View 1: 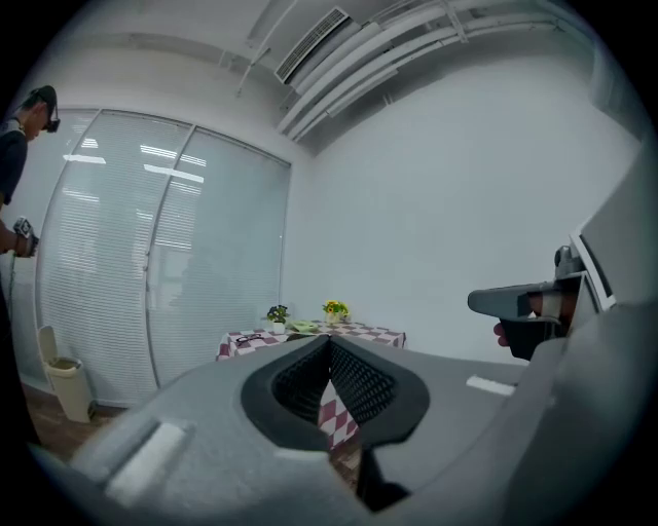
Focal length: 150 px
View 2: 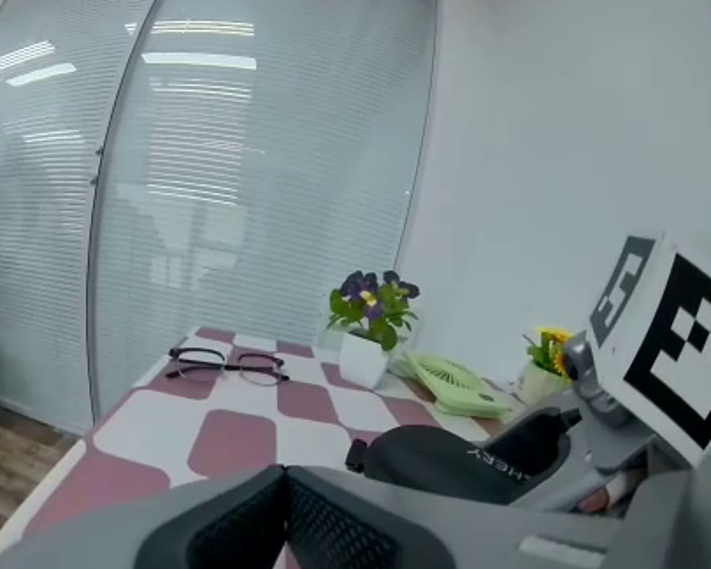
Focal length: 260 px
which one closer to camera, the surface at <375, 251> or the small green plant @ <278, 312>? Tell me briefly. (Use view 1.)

Pretty sure it's the small green plant @ <278, 312>.

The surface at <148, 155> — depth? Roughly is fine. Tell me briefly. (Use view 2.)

The surface at <148, 155> sits about 68 cm away.

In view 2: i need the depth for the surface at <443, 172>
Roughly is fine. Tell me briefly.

95 cm.

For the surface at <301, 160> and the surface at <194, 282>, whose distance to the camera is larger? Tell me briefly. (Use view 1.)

The farther one is the surface at <301, 160>.

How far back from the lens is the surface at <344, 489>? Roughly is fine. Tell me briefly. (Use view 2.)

The depth is 7 cm.

